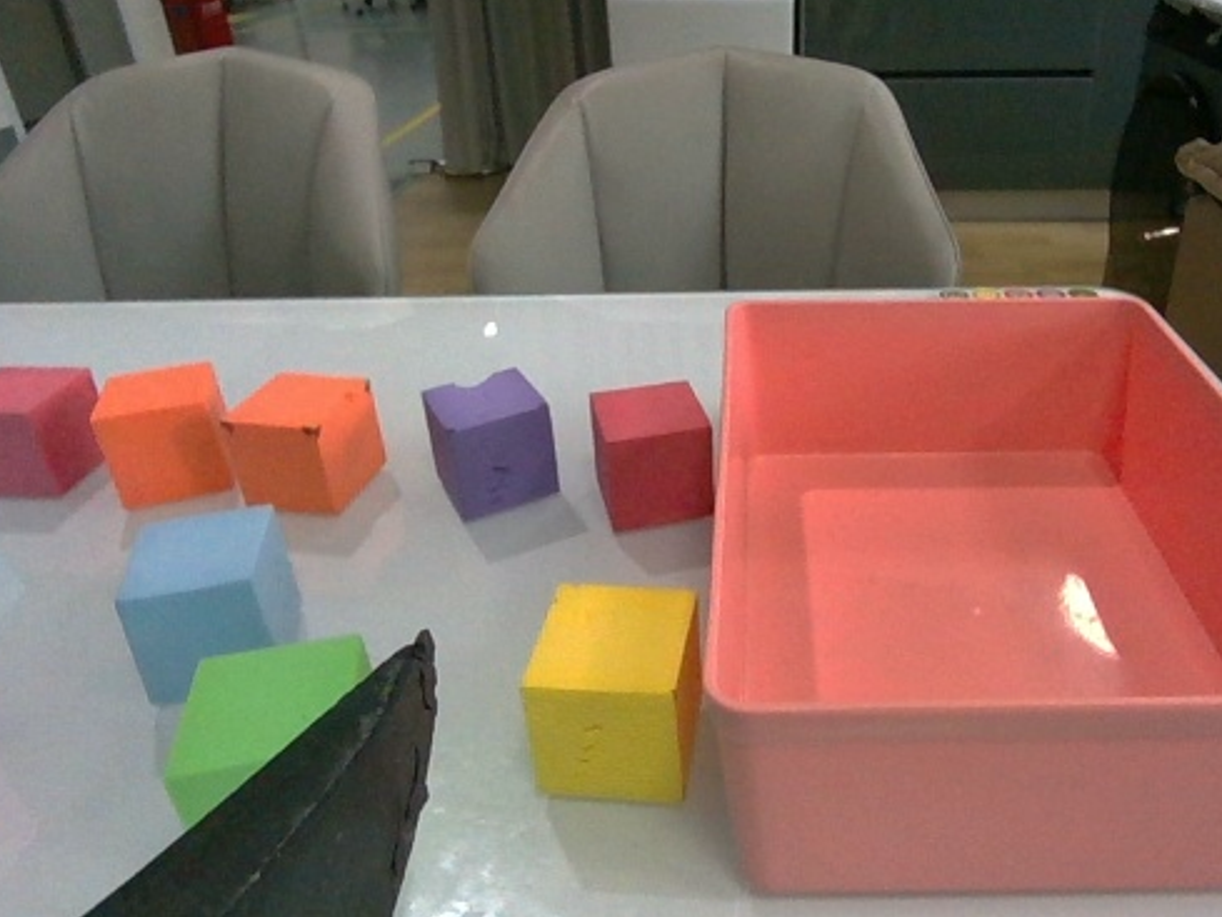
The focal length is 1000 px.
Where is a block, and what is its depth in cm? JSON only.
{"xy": [611, 690], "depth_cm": 37.5}
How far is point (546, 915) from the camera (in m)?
0.366
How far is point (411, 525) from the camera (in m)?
0.584
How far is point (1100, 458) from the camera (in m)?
0.625
